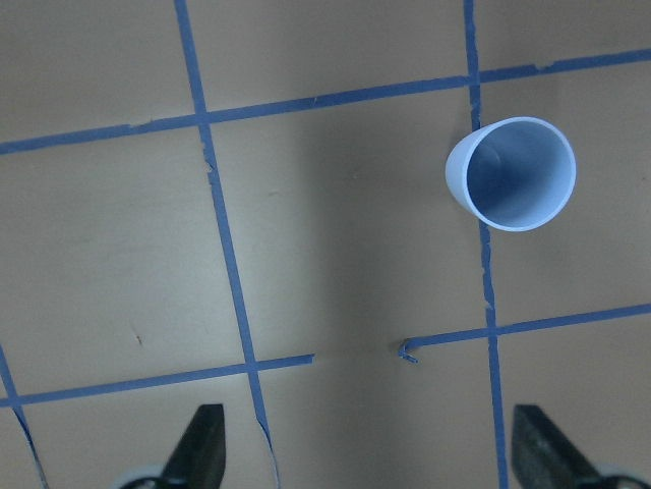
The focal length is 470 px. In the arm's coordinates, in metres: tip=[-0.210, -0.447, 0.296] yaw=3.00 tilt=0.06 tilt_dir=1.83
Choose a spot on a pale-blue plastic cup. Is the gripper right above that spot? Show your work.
Pale-blue plastic cup: pixel (512, 170)
Spot straight below the gripper: (334, 257)
Error right in the picture ~ 0.162 m
Error up in the picture ~ 0.081 m
Picture right, in the arm's axes = (cos(yaw), sin(yaw)) = (cos(3.00), sin(3.00)) = (-0.990, 0.141)
Picture up, in the arm's axes = (-sin(yaw), cos(yaw)) = (-0.141, -0.990)
Move = error right * picture right + error up * picture up = 0.162 * (-0.990, 0.141) + 0.081 * (-0.141, -0.990) = (-0.172, -0.057) m
Target = tip + move = (-0.210, -0.447) + (-0.172, -0.057) = (-0.382, -0.504) m
Distance to move = sqrt((-0.172)**2 + (-0.057)**2) = 0.181 m
Lined up (within 0.02 m)? 0.181 >= 0.02, so no
